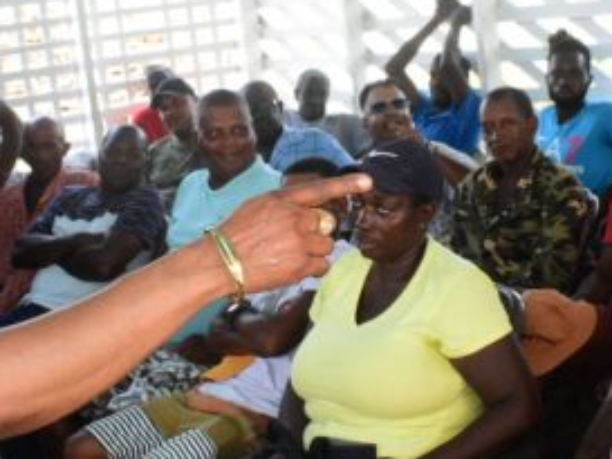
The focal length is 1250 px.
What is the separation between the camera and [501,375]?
9.66 ft

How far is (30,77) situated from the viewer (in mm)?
8623

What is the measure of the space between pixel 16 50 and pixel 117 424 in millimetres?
5298

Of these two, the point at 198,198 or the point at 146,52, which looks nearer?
the point at 198,198

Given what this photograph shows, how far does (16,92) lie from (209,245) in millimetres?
7446

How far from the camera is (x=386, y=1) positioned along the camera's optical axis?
7.90 metres

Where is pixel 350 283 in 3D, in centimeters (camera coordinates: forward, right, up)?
(325, 12, -14)

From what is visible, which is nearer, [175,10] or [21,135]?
[21,135]

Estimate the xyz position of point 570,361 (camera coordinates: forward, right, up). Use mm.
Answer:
(3586, 758, -378)

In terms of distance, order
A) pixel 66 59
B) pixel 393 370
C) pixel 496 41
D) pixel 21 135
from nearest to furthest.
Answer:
pixel 393 370, pixel 21 135, pixel 496 41, pixel 66 59

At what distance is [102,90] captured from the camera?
8885 millimetres

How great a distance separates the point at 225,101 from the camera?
459cm

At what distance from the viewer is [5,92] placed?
27.9 feet

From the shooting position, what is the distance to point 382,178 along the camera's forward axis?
10.0 feet

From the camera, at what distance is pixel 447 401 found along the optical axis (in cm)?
304

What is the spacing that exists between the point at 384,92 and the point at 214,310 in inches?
71.6

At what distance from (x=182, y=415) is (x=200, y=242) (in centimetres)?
244

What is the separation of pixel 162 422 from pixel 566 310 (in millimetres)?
1243

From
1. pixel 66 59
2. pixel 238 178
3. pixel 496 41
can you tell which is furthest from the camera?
pixel 66 59

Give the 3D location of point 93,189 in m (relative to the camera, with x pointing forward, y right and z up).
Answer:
(5.08, -0.86, 0.16)

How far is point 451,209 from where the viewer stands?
4.66 metres

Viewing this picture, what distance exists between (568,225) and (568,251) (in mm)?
93

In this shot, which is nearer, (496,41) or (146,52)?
(496,41)
